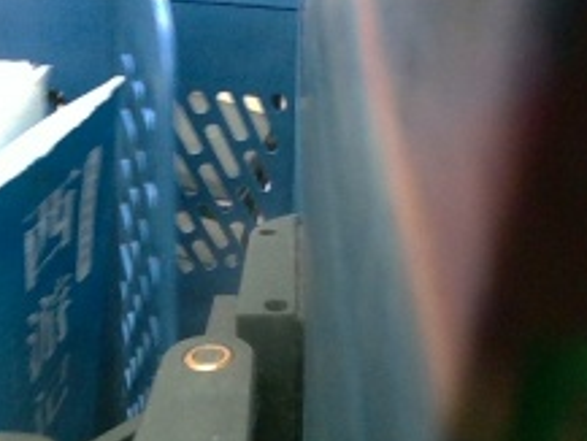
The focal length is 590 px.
Between pixel (x=106, y=347) and pixel (x=63, y=258), the nearer to the camera turns out to be pixel (x=63, y=258).
The depth gap between pixel (x=150, y=55) and the farther pixel (x=274, y=1) is 0.072 metres.
The direct distance between pixel (x=250, y=117) and pixel (x=150, y=55) works out to 0.093 metres.
Pixel (x=114, y=298) has a depth from the camera of 0.224 metres.
A straight line from pixel (x=114, y=298) to pixel (x=63, y=258) would be 0.067 metres long.
As the crow flies, pixel (x=220, y=136) to pixel (x=274, y=1) is 0.056 metres.
